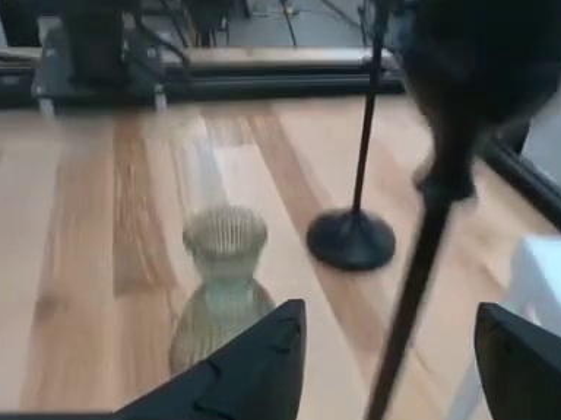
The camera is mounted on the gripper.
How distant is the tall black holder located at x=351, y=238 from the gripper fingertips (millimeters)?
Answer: 245 millimeters
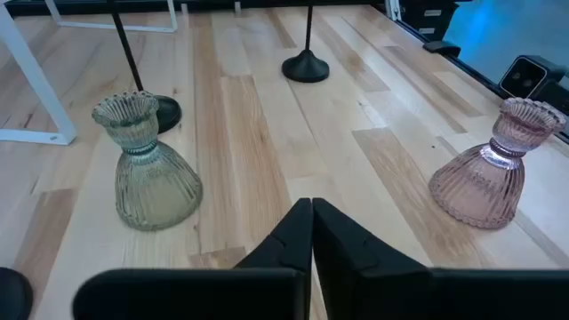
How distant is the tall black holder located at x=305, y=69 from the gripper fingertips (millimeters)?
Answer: 318 millimeters
